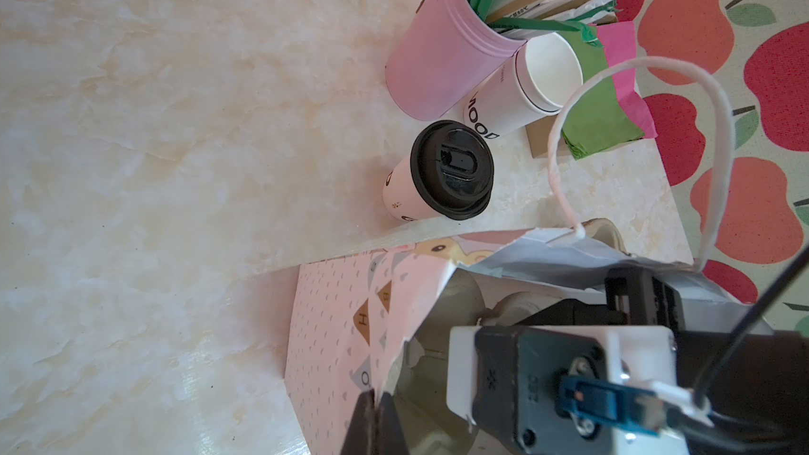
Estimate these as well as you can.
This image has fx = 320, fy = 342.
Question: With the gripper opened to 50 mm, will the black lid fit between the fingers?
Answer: no

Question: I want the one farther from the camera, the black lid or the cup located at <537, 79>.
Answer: cup

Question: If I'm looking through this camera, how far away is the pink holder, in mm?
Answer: 325

